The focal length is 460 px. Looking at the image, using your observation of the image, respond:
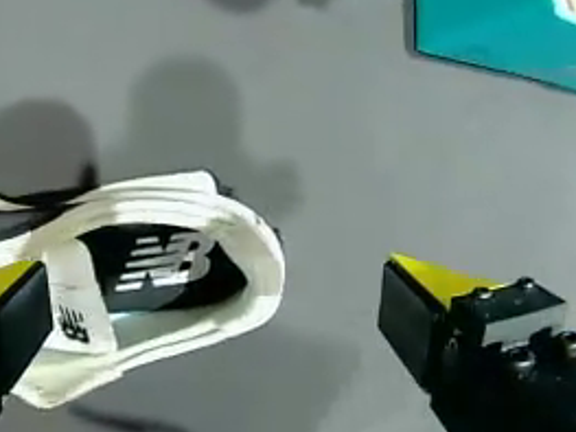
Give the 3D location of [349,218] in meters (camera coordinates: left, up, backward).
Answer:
(-0.045, -0.002, -0.339)

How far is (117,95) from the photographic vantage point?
266 mm

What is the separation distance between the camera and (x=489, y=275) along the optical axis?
0.405 m

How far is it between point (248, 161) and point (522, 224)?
0.936 ft

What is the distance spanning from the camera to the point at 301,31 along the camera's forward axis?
0.307 m

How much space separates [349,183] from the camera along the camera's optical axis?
335mm

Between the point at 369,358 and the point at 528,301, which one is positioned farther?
the point at 369,358

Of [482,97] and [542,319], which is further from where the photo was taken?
[482,97]

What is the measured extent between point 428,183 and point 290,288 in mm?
138

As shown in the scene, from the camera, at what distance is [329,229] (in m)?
0.333

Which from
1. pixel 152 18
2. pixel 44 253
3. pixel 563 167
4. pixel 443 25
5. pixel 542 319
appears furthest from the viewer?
pixel 563 167

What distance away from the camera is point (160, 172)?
11.15 inches

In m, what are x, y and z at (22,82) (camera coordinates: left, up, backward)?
(0.161, 0.076, -0.242)

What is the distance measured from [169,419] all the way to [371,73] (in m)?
0.293

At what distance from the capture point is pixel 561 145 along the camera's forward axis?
43.5cm

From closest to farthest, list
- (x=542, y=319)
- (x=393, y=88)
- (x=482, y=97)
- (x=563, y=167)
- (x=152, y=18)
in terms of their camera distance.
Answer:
(x=542, y=319), (x=152, y=18), (x=393, y=88), (x=482, y=97), (x=563, y=167)

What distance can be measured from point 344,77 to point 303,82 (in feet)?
0.111

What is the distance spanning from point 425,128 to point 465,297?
11.70 inches

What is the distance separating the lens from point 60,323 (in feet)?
0.610

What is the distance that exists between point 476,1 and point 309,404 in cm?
31.8

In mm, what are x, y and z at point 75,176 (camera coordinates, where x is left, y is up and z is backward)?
(129, 20, -263)

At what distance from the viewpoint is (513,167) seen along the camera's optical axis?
405 millimetres

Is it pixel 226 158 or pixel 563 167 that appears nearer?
pixel 226 158
